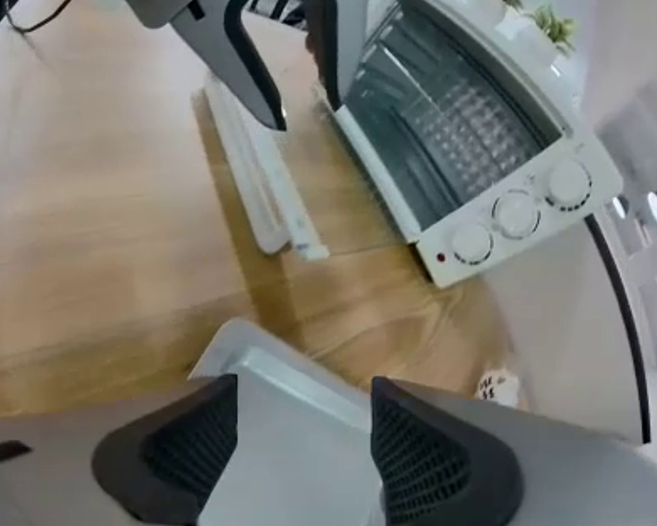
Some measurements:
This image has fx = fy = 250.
How far is point (354, 344) from me, looking through this camera?
(A) 12.3 cm (B) 3.1 cm (C) 24.5 cm (D) 6.2 cm
Answer:
(C) 24.5 cm
the depth at point (454, 267)?
(A) 14.7 cm (B) 31.4 cm
Answer:
(B) 31.4 cm
Tell me the distance from the viewpoint to point (88, 100).
(A) 17.0 cm (B) 34.4 cm
Answer:
(A) 17.0 cm
Looking at this photo, what's the depth of point (229, 75)?
(A) 12.0 cm (B) 20.7 cm (C) 6.9 cm
Answer:
(A) 12.0 cm
Find the real distance, not the image one, between point (229, 75) and point (88, 100).
(A) 41.0 cm (B) 20.7 cm (C) 57.8 cm (D) 29.1 cm
Answer:
(B) 20.7 cm
distance from camera to point (342, 437)?
(A) 39.4 cm (B) 19.6 cm
Answer:
(B) 19.6 cm
Let me know the depth of point (512, 208).
(A) 37.5 cm (B) 24.4 cm (C) 15.9 cm (D) 10.4 cm
Answer:
(B) 24.4 cm
